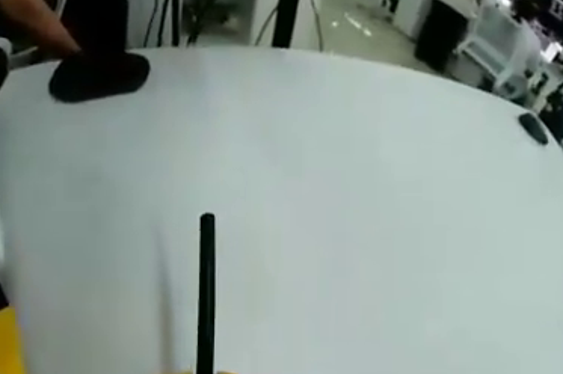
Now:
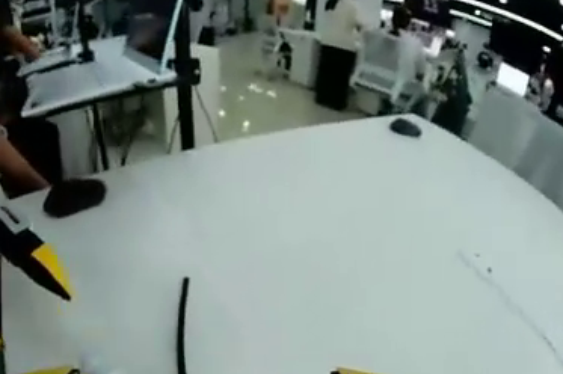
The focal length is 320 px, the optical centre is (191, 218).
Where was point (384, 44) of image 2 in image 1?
[503, 25]
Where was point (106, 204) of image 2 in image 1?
[143, 92]
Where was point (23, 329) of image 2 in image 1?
out of view
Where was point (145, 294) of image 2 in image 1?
[157, 284]
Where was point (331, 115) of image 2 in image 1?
[427, 74]
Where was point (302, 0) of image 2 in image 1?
out of view
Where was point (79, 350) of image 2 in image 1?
hidden
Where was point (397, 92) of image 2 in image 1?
[503, 80]
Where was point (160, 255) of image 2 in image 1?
[206, 208]
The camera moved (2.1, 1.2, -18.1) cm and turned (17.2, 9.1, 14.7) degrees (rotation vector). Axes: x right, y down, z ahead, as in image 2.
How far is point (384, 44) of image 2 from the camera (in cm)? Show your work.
Match in image 1: (503, 25)
Lens distortion: too large to triangulate
Depth ≈ 200.1 cm
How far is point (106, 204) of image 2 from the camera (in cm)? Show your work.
Match in image 1: (143, 92)
Lens distortion: too large to triangulate
Depth ≈ 47.1 cm
